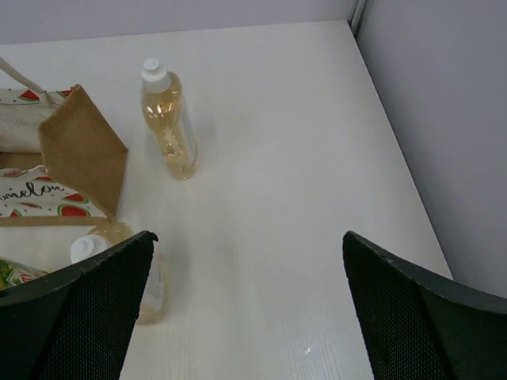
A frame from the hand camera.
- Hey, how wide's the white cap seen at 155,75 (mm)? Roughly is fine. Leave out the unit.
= 29
